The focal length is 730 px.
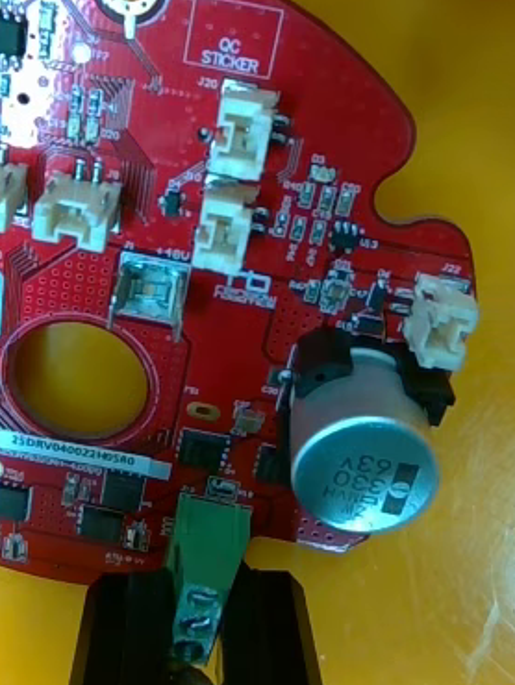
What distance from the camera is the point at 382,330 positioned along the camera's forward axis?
9.2 centimetres

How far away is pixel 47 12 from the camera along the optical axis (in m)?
0.071

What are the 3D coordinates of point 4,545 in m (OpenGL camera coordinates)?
(-0.037, -0.029, -0.107)

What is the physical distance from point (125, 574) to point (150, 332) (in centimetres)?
3.4

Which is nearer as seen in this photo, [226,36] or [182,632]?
[226,36]

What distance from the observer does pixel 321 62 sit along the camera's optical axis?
75 mm

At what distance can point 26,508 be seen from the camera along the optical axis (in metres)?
0.103

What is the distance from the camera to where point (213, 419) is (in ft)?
0.319

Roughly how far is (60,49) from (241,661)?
0.238 ft

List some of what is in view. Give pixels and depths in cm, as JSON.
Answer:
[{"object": "round red circuit board", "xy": [143, 234], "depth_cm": 8.4}, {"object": "tall capacitors", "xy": [362, 463], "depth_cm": 8.4}]

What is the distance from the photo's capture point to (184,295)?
0.088 metres

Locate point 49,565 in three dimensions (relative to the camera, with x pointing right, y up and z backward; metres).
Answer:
(-0.030, -0.032, -0.108)

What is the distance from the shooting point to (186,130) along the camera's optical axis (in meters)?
0.078

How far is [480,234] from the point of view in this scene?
96mm

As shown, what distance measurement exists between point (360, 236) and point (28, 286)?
40 millimetres

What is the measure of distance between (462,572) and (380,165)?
0.217 feet

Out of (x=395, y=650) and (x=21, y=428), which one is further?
(x=395, y=650)

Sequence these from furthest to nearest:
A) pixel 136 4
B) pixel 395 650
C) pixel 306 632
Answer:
1. pixel 395 650
2. pixel 306 632
3. pixel 136 4
